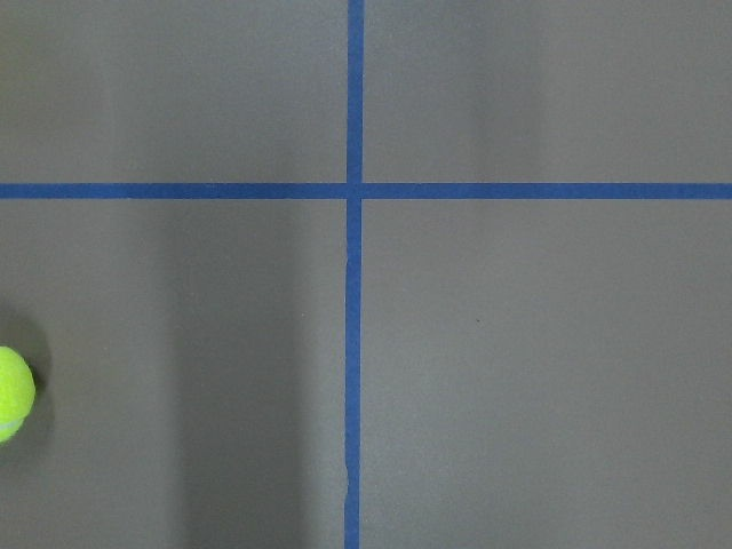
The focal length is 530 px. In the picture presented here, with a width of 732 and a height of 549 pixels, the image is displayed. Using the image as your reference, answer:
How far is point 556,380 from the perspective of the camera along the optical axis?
346mm

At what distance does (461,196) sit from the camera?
1.117 feet

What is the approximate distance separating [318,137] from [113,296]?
17.1 centimetres

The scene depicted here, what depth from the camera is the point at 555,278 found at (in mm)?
342

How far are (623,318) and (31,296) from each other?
0.391m

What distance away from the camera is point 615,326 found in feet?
1.126

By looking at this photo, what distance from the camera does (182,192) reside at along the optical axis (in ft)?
1.130

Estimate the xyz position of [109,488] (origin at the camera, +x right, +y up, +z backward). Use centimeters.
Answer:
(-17.4, -14.7, -35.7)

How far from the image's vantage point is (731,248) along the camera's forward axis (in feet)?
1.110

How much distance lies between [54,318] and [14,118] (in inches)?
5.27

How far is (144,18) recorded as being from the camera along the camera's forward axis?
338 mm

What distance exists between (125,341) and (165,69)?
7.09 inches

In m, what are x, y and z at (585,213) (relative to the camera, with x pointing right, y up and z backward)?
(0.141, 0.038, -0.339)

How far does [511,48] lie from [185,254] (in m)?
0.248

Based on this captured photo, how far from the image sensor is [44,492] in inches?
14.12

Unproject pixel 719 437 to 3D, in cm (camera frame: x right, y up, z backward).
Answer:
(23.3, -10.9, -34.6)

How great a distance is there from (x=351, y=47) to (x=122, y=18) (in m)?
0.149

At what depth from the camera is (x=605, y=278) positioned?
34.2 centimetres
